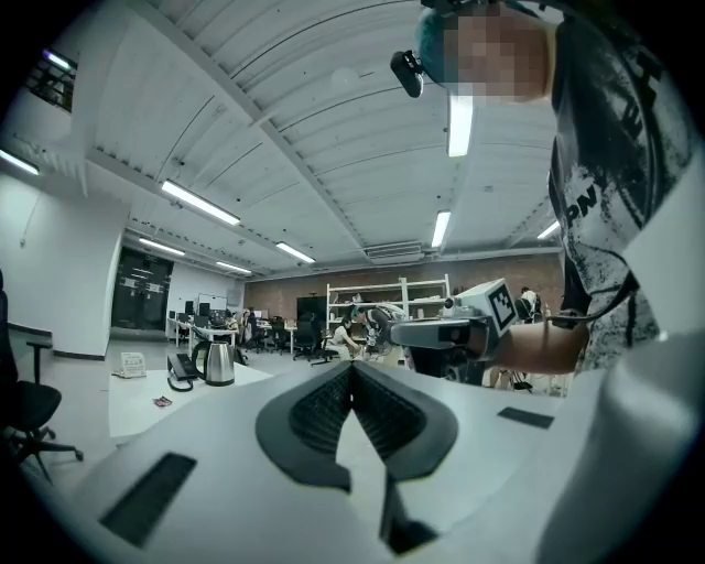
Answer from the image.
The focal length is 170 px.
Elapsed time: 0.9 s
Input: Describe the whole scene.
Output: A dark gripper with two ridged fingers is in the foreground of a large white-ceilinged room, above a pale surface. On the right, a person with a pixelated face and a black-and-white patterned top has a device with a square black-and-white marker at their hand. A metal kettle stands on a white table to the left, and desks, office chairs, shelves and other people are in the background.
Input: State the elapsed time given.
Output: The elapsed time is 0.9 s.
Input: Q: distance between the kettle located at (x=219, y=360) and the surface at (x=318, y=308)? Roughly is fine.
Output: 14 ft
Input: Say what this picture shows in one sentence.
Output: A fisheye view past a dark gripper shows a person working with a hand-held device in a large office-like room with desks, chairs and white shelves.
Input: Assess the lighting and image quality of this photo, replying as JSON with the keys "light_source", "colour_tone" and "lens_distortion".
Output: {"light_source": "overhead strip lights", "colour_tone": "cool and muted", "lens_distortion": "strong fisheye with dark corners"}
